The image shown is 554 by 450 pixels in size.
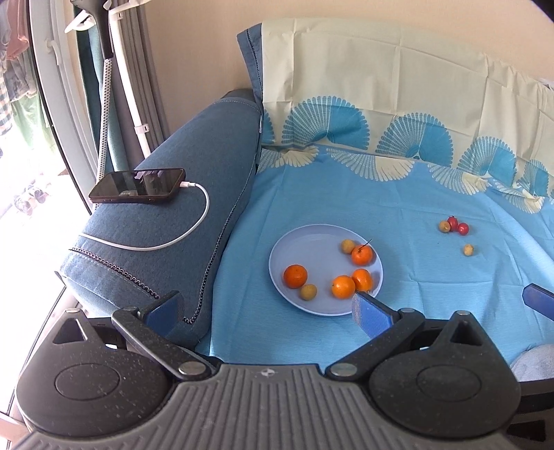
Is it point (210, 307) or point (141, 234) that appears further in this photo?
point (210, 307)

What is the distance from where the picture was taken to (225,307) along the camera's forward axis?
0.368 meters

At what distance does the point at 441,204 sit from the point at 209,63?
920 mm

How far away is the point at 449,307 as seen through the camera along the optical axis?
36.8 cm

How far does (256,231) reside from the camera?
50.8cm

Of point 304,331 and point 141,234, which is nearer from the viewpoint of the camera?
point 141,234

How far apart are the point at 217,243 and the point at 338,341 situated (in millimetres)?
263

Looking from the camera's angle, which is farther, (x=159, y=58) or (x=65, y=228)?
(x=65, y=228)

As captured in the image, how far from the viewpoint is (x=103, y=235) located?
0.292 meters

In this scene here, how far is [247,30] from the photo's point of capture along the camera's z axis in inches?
23.62

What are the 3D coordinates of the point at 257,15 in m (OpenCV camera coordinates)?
(-0.044, -0.738, 0.645)

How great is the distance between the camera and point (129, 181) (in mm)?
366

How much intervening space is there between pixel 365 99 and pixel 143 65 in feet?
2.676

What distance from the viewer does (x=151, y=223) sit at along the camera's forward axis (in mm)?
325

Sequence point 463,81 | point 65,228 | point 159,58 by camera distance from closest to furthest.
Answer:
point 463,81 < point 159,58 < point 65,228

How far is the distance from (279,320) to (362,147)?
57.7 centimetres

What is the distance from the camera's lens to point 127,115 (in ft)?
2.301

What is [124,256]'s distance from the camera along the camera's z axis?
0.280m

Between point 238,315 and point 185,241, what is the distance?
13.7 centimetres

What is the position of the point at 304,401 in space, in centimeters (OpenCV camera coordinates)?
(0.8, 3.8, 4.9)

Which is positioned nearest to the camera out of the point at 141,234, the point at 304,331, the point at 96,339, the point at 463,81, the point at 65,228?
the point at 96,339

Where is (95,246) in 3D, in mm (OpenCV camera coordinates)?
(-226, 19, 277)

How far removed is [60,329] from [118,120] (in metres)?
0.890
